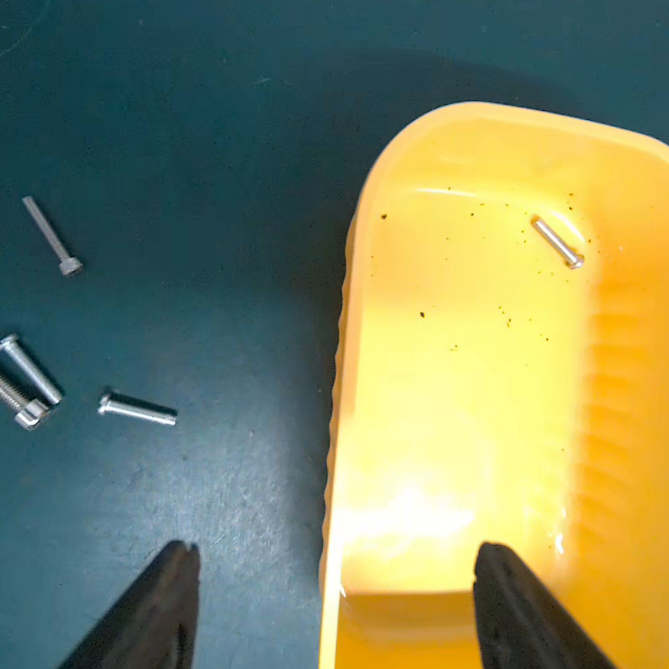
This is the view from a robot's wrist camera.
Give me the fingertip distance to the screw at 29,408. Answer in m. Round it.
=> Straight-line range from the fingertips to the screw at 29,408: 0.16 meters.
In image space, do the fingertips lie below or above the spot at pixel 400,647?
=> The fingertips appear above the spot at pixel 400,647 in the photo.
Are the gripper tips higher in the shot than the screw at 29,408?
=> No.
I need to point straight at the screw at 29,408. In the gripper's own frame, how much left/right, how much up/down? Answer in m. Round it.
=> The sideways and vertical offset from the gripper's axis to the screw at 29,408 is 0.13 meters left and 0.03 meters down.
